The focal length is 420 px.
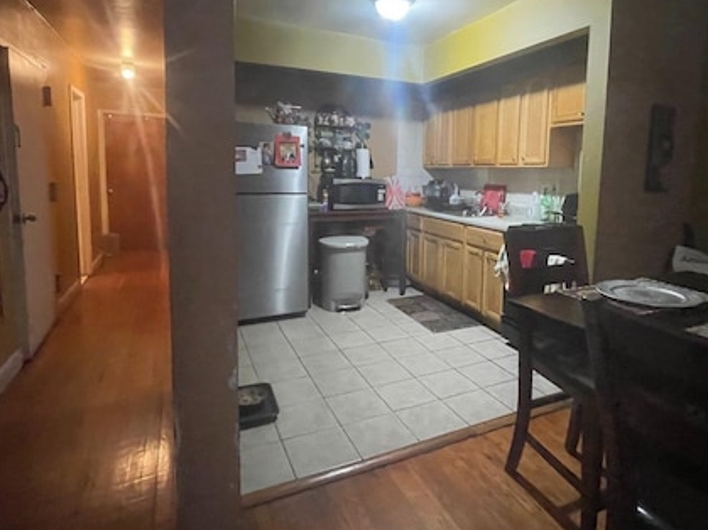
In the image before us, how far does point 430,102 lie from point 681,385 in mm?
4258

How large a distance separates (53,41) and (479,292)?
3879 millimetres

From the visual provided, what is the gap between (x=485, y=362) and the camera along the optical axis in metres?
2.68

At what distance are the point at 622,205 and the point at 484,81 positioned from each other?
2.00 m

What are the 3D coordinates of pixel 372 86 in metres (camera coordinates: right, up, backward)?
(0.22, 1.90, -4.27)

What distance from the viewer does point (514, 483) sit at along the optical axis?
1668 mm

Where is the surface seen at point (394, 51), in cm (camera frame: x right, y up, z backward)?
(39, 200, -371)

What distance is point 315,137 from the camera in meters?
4.22

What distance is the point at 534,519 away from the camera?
1502 millimetres

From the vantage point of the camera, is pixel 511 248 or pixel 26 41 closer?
pixel 511 248

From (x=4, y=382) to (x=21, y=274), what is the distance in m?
0.61

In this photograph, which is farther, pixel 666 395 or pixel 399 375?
pixel 399 375

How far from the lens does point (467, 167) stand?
4071 millimetres

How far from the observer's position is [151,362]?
2.96 meters

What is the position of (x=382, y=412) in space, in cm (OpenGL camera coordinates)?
(17, -71, -218)

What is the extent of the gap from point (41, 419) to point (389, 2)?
2926mm

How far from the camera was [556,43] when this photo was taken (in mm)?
2397

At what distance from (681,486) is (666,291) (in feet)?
2.54

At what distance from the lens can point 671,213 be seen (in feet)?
7.61

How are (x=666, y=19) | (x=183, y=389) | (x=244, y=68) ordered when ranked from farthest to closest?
(x=244, y=68), (x=666, y=19), (x=183, y=389)

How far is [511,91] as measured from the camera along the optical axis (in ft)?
10.4

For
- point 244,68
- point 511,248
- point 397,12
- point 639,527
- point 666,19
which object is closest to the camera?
point 639,527
